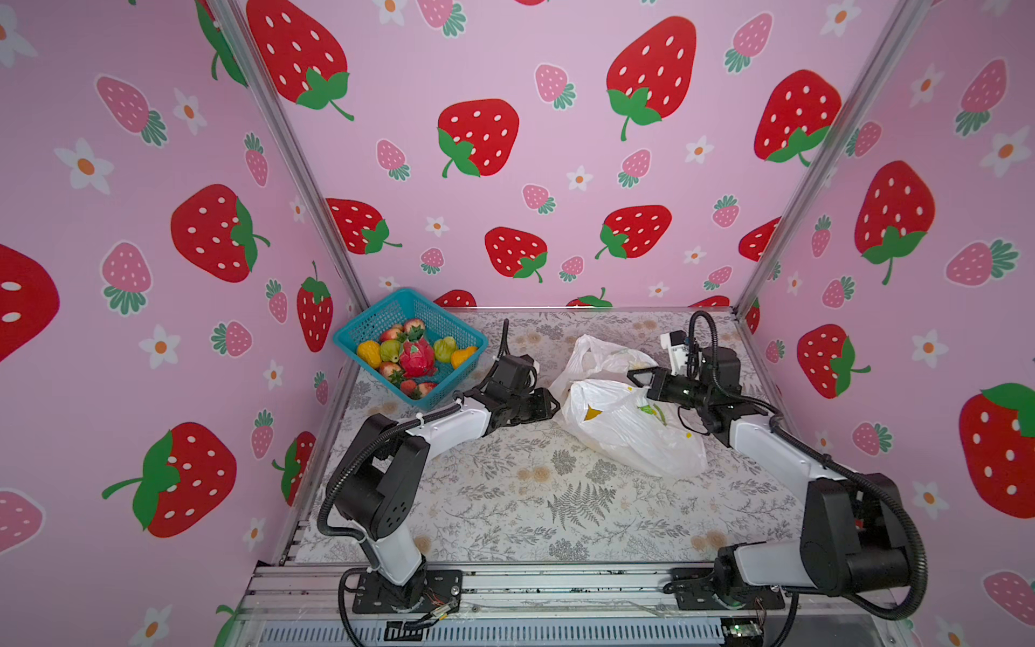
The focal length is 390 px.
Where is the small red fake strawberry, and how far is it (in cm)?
(393, 371), 102.4 cm
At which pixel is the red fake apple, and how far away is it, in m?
(390, 335), 1.110 m
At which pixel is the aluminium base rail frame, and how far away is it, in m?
(643, 605), 0.745 m
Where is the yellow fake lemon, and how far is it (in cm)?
(370, 350), 106.7 cm
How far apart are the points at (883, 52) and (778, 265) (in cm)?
49.2
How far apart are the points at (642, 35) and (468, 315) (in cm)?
79.6
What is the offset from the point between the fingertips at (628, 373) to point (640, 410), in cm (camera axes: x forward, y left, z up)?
-6.3, -0.8, -6.9
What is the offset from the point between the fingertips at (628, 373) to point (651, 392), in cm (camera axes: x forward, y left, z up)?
-8.9, -2.4, -3.1
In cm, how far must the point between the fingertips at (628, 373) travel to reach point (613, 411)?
12.4
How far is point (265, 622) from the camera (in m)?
0.729
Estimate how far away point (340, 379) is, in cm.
113.0
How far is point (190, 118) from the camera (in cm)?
64.0
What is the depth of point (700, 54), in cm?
76.6
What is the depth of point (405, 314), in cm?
118.5
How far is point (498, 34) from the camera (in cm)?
74.4
